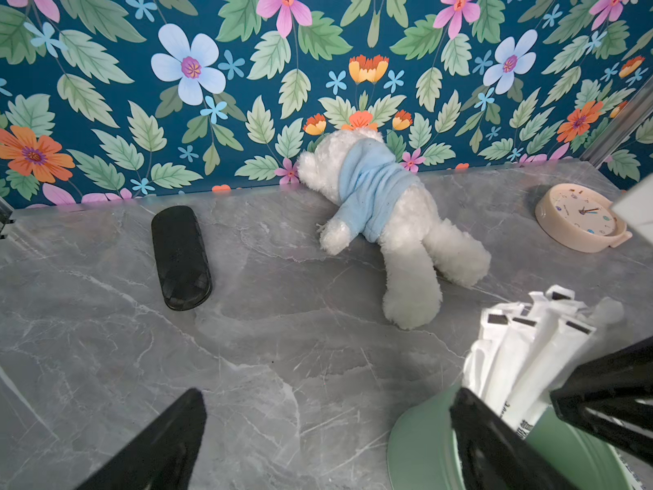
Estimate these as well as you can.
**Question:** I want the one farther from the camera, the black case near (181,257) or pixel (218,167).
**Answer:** pixel (218,167)

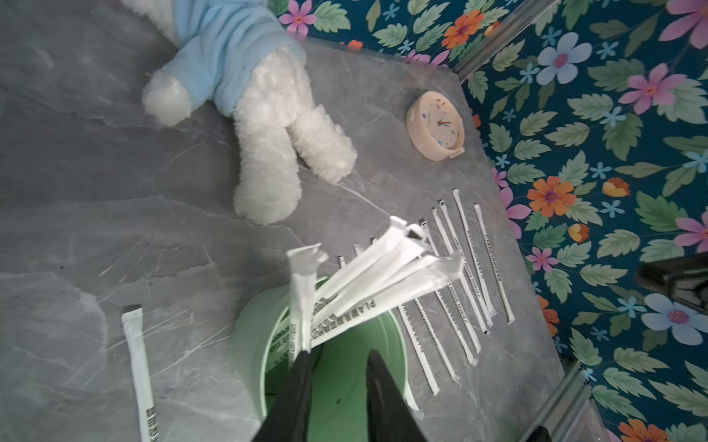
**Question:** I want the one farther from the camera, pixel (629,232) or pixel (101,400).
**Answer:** pixel (629,232)

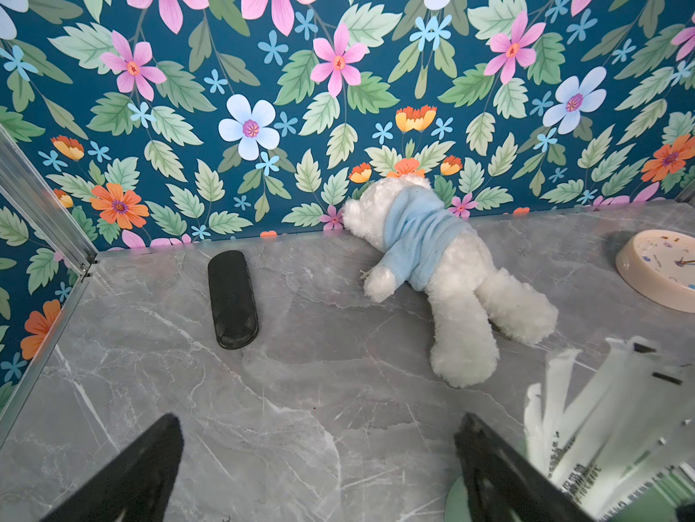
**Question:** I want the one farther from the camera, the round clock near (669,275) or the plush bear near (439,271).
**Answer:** the round clock

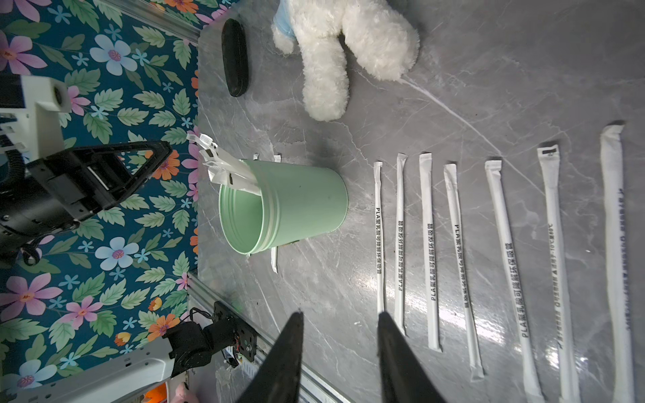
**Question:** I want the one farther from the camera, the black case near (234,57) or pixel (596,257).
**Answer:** the black case near (234,57)

